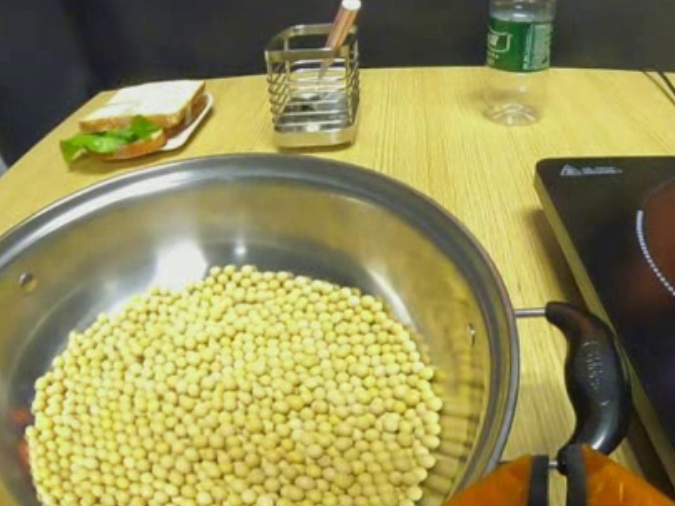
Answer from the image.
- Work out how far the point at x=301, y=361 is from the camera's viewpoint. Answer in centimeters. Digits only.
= 26.0
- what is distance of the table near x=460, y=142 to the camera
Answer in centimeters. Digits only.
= 46.1
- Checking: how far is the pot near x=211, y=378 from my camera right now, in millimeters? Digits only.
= 258
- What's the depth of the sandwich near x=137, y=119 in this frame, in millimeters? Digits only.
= 476
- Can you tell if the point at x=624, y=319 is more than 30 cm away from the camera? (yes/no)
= No
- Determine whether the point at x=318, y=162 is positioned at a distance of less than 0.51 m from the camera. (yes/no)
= Yes
